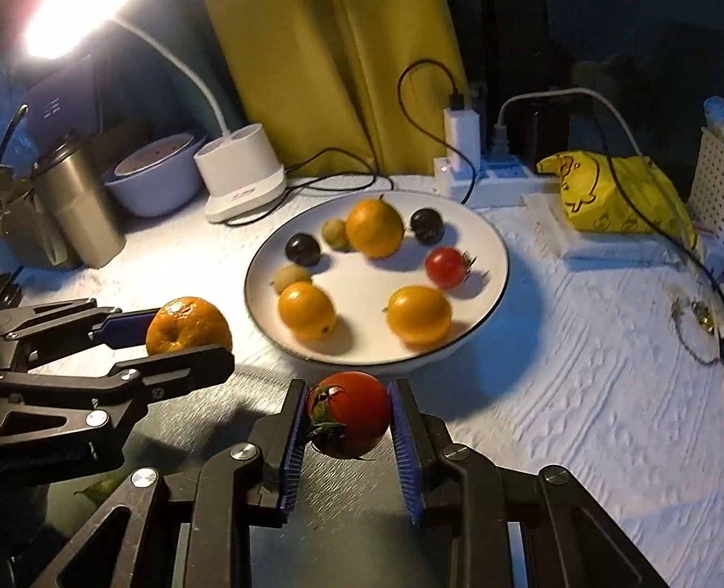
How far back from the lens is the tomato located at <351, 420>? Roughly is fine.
Approximately 104 millimetres
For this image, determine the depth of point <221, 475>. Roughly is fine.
Approximately 65 millimetres
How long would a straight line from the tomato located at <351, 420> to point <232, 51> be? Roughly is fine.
Approximately 392 millimetres
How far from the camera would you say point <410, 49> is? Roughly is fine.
Approximately 255 millimetres
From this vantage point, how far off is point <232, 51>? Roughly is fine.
Approximately 288 millimetres
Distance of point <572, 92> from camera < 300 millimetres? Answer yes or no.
Yes
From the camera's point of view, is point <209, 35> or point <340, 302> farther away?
Point <209, 35>
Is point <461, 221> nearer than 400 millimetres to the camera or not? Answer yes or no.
Yes
